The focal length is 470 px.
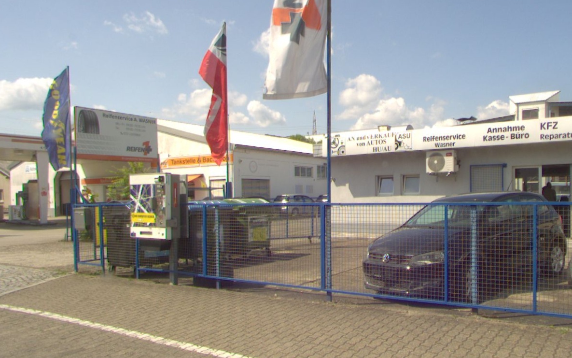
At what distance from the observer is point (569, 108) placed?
7123 cm

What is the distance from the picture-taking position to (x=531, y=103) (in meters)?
69.9

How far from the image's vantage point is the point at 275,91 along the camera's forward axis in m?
6.16

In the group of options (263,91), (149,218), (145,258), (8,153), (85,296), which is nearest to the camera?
(263,91)

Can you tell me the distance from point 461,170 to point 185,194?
944cm

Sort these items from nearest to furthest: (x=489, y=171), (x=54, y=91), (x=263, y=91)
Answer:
(x=263, y=91), (x=489, y=171), (x=54, y=91)

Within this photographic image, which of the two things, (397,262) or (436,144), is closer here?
(397,262)

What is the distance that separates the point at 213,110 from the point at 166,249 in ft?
20.7

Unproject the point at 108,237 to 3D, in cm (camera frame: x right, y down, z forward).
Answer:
(-330, 108, 940)

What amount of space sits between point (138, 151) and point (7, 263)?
3945mm

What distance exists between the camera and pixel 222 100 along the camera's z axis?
44.7 feet

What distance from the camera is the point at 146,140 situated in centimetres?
1137

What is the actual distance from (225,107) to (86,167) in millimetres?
31229

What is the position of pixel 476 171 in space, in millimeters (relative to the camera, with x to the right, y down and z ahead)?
(5875, -231, 14028)

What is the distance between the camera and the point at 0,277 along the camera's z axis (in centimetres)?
963

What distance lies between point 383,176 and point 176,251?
379 inches

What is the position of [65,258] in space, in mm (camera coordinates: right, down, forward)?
(-5408, 1920, 12476)

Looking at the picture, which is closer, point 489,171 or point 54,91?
point 489,171

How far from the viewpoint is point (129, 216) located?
30.5 ft

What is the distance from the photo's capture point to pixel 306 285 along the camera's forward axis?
7.88 metres

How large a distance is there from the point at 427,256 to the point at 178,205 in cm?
421

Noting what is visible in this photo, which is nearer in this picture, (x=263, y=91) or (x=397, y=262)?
(x=397, y=262)

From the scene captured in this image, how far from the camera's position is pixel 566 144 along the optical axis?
12.5 metres
